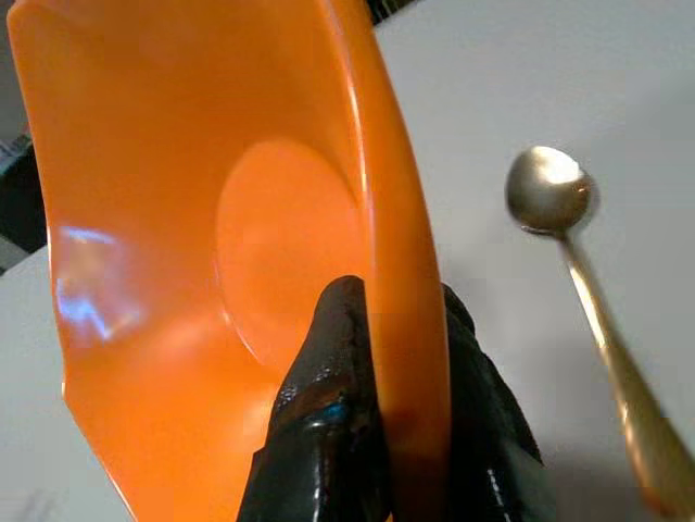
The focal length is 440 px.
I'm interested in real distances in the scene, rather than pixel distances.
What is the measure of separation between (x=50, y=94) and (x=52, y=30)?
0.023 m

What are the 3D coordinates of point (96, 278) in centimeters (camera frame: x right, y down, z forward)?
(-10.7, 1.0, 18.7)

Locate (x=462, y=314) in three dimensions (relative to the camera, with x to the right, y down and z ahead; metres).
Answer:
(0.020, 0.010, 0.076)

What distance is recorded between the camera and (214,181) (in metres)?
0.166

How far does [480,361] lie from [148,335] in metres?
0.164

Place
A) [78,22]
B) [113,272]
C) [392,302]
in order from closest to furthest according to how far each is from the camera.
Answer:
[392,302] < [78,22] < [113,272]

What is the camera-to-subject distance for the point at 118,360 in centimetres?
19.0

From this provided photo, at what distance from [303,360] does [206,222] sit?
0.122 m

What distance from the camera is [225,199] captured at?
0.554 feet

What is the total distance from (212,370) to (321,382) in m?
0.135

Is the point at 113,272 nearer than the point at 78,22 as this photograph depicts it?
No

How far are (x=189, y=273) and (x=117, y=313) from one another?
37 millimetres

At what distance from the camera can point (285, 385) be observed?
0.068m

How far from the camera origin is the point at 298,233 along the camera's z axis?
14.1 centimetres

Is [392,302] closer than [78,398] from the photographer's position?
Yes

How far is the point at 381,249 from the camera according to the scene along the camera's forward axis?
0.057m

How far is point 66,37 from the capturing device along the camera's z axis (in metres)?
0.141

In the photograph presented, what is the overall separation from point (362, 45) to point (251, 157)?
0.323 ft

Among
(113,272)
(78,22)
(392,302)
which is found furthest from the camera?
(113,272)

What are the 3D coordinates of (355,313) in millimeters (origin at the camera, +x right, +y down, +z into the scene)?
(1, 10, 73)

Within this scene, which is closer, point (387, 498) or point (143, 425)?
point (387, 498)

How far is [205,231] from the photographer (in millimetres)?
178

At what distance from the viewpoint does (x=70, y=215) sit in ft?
0.584
